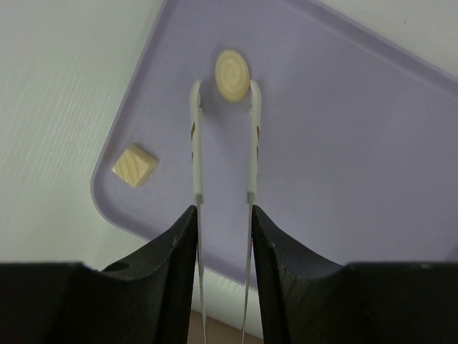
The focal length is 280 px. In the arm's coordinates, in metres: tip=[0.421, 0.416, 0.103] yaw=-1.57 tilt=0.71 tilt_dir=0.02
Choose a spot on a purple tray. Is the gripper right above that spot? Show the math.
Purple tray: at (343, 143)
Spot straight below the gripper: (226, 182)
Error right in the picture ~ 0.095 m
Error up in the picture ~ 0.032 m
Picture right, in the arm's axes = (cos(yaw), sin(yaw)) = (cos(-1.57), sin(-1.57)) = (0.001, -1.000)
Picture up, in the arm's axes = (-sin(yaw), cos(yaw)) = (1.000, 0.001)
Move = error right * picture right + error up * picture up = 0.095 * (0.001, -1.000) + 0.032 * (1.000, 0.001) = (0.032, -0.095) m
Target = tip + move = (0.421, 0.416) + (0.032, -0.095) = (0.453, 0.321) m
Length of the move = sqrt(0.032**2 + (-0.095)**2) = 0.100 m
Lined up (within 0.02 m)? 0.100 >= 0.02, so no
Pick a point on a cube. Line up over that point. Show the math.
Cube: at (134, 165)
Spot straight below the gripper: (226, 182)
Error right in the picture ~ -0.071 m
Error up in the picture ~ 0.017 m
Picture right, in the arm's axes = (cos(yaw), sin(yaw)) = (cos(-1.57), sin(-1.57)) = (0.001, -1.000)
Picture up, in the arm's axes = (-sin(yaw), cos(yaw)) = (1.000, 0.001)
Move = error right * picture right + error up * picture up = -0.071 * (0.001, -1.000) + 0.017 * (1.000, 0.001) = (0.017, 0.071) m
Target = tip + move = (0.421, 0.416) + (0.017, 0.071) = (0.438, 0.487) m
Length of the move = sqrt(0.017**2 + 0.071**2) = 0.073 m
Lined up already (within 0.02 m)? 0.073 >= 0.02, so no
